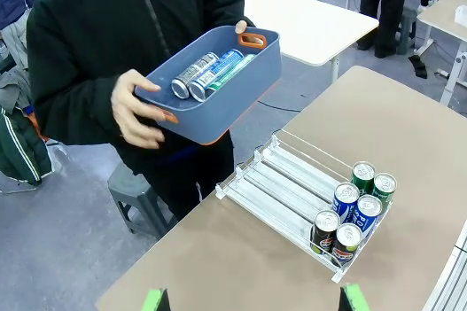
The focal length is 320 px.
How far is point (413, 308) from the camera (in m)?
0.617
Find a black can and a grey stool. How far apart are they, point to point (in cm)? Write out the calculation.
Black can: at (328, 221), depth ≈ 62.0 cm
Grey stool: at (131, 190), depth ≈ 145.5 cm
Gap in the image plane ≈ 74.4 cm
Depth gap = 145.5 − 62.0 = 83.5 cm
Distance = √(gap in the image plane² + depth gap²) = √(74.4² + 83.5²) = 111.8 cm
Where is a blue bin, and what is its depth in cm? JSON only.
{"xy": [202, 122], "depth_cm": 55.3}
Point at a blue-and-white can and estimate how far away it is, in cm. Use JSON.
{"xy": [369, 205], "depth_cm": 61.2}
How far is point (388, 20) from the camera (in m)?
2.294
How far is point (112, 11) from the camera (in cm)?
55.9
